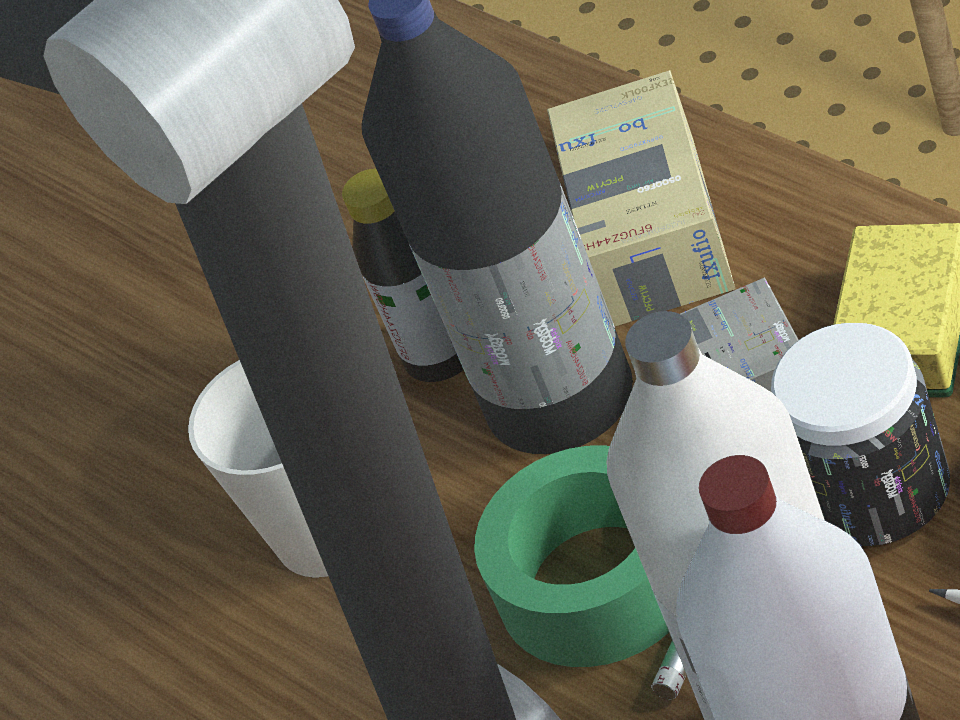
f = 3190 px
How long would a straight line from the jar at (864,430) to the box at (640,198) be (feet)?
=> 0.9 feet
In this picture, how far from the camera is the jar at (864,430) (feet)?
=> 5.3 feet
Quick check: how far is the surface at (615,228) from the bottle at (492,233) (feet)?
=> 0.5 feet
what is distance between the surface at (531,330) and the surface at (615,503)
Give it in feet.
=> 0.3 feet
